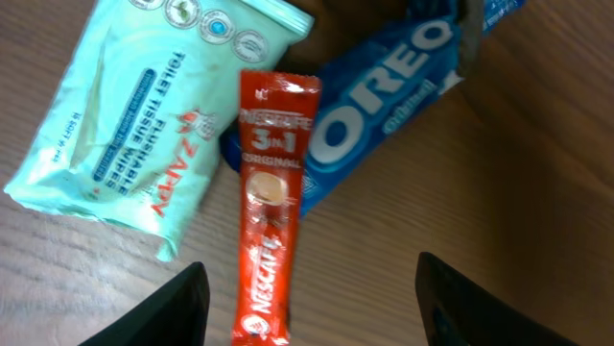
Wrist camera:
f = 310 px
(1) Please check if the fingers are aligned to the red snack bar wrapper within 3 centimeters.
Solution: no
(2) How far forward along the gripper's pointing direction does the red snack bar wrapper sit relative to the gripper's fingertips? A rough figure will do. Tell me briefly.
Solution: 5 centimeters more.
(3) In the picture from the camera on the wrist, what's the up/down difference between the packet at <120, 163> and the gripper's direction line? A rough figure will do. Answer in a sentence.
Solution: That's 2 centimeters up, gripper frame.
